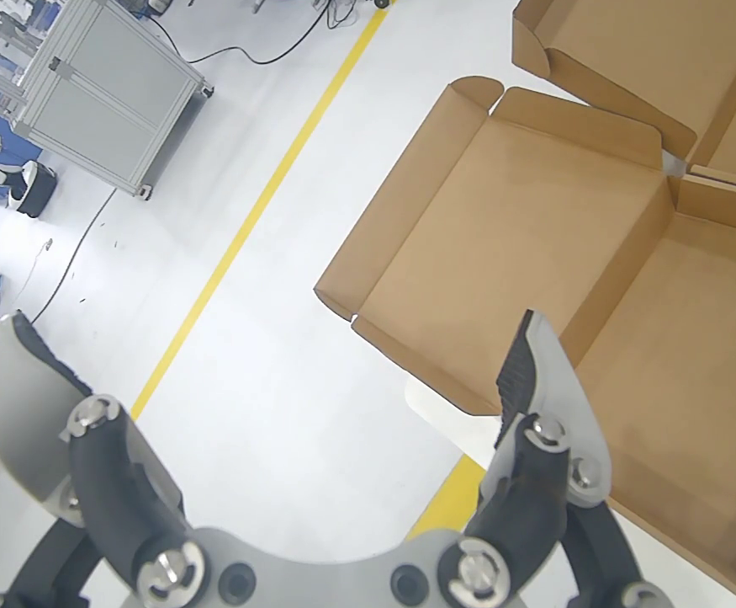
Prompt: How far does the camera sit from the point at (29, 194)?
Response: It's 349.0 cm away.

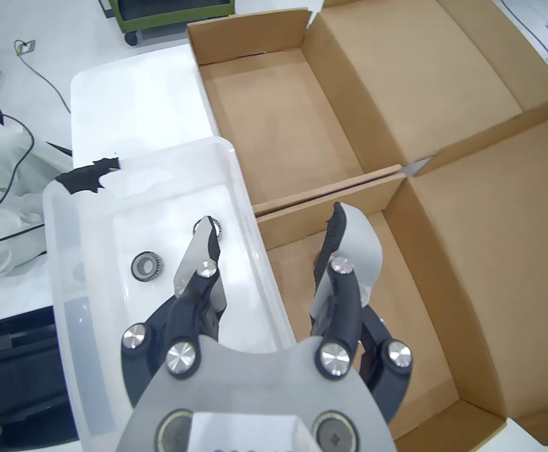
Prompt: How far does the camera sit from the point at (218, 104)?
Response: It's 33.5 cm away.

